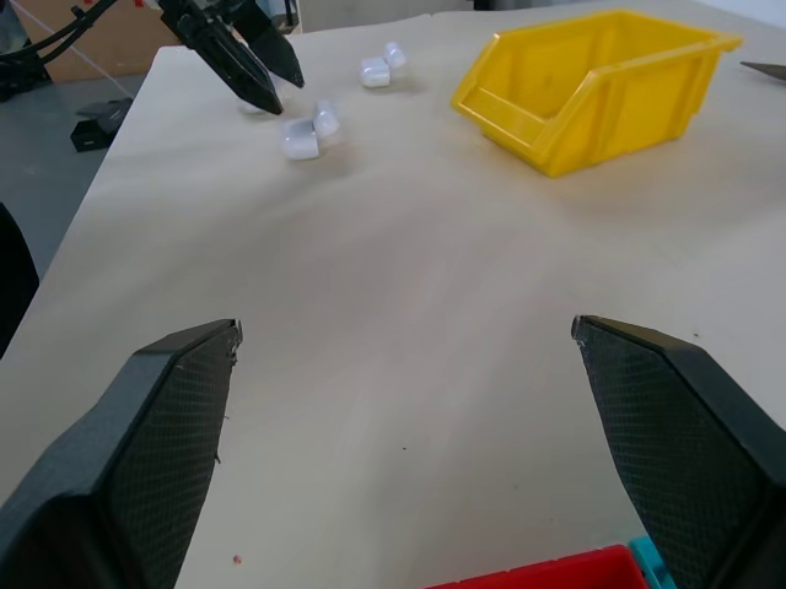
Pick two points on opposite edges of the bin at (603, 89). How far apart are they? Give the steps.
Physical size ≈ 18.4 cm
Opposite edges: (464, 115), (716, 69)
Size in the image = √((716 - 464)² + (115 - 69)²) = 256 px
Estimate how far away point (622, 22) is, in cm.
41.9
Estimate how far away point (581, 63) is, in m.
0.434
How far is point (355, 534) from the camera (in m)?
0.177
